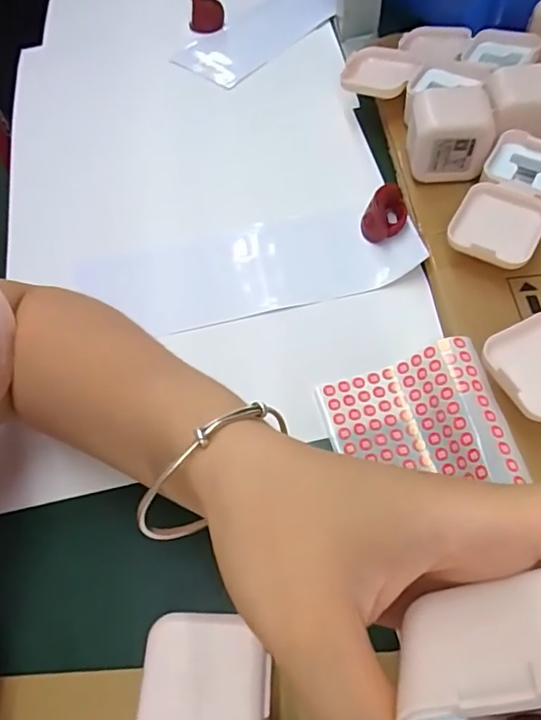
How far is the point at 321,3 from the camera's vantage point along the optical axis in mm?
582

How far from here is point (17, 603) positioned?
30.3cm

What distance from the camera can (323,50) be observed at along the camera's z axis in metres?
0.566

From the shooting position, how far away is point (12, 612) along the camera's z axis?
301mm

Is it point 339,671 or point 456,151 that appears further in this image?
point 456,151

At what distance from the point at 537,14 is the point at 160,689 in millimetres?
544

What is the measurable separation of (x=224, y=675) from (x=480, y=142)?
0.366 meters

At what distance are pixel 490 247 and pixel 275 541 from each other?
0.267 m

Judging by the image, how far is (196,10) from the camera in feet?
1.853

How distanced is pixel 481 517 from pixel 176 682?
0.174 meters

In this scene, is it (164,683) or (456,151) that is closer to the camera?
(164,683)

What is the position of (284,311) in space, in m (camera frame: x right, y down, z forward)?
(0.011, -0.035, 0.386)

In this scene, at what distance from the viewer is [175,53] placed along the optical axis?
0.563m

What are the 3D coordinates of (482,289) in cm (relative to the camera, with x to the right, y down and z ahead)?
(14.8, -4.9, 36.8)

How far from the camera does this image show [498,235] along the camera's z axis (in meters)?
0.345

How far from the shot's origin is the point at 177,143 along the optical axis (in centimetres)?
57.3

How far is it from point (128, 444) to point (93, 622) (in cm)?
12.8

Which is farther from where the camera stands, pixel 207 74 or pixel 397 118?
pixel 207 74

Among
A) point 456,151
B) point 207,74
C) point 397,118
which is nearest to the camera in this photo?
point 456,151

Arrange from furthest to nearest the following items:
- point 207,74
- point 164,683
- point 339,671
point 207,74, point 164,683, point 339,671

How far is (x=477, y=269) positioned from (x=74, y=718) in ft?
1.171

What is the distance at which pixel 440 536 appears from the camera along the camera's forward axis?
0.132 m

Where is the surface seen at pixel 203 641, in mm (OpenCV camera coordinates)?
(-30, 127, 245)
